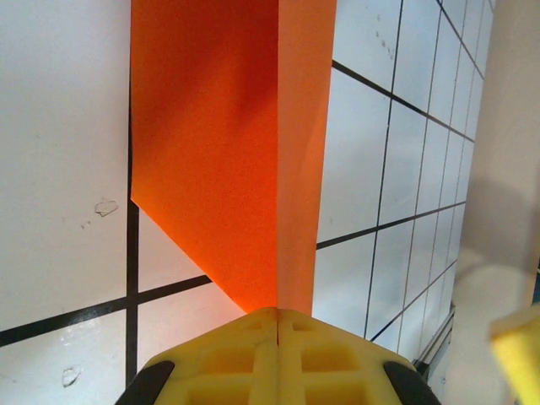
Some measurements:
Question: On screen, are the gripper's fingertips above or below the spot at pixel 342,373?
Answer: above

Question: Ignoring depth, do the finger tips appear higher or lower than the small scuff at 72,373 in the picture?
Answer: higher

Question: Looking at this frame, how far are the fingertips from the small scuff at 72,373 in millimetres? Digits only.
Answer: 59

